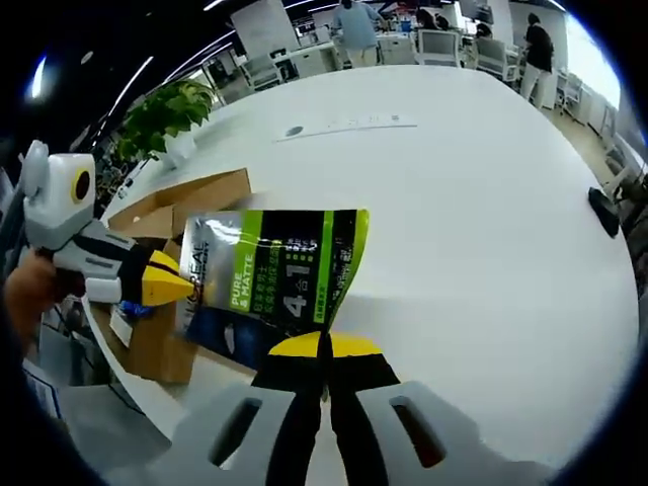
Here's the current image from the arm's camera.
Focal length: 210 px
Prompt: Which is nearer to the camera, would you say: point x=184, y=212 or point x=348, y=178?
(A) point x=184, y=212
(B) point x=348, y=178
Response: (A)

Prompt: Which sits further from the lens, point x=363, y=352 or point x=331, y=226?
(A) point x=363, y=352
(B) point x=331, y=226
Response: (B)

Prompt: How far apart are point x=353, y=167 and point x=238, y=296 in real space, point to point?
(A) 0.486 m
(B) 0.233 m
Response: (B)

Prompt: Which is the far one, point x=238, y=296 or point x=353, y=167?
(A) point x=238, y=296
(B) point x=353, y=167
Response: (B)

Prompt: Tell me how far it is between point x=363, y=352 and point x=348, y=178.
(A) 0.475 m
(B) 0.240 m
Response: (B)

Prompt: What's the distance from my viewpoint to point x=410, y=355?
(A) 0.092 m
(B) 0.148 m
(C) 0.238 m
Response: (B)

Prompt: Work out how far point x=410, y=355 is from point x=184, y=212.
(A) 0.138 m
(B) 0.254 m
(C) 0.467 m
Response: (B)

